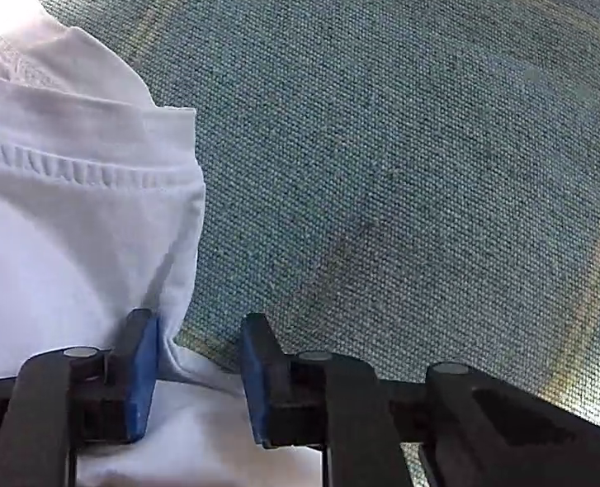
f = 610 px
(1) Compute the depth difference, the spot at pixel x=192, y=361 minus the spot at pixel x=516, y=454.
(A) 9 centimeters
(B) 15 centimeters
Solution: A
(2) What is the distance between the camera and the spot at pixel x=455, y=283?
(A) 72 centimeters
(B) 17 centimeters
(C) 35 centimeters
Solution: B
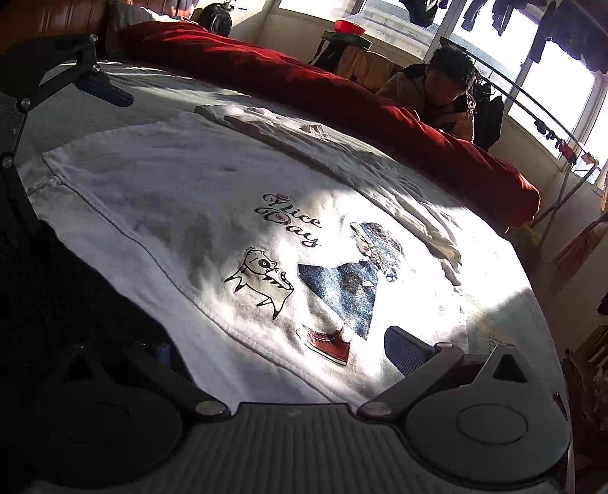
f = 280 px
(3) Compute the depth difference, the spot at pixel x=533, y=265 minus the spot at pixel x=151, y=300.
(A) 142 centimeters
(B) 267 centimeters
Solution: A
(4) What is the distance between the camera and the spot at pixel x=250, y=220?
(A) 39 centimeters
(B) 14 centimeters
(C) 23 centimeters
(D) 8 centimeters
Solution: C
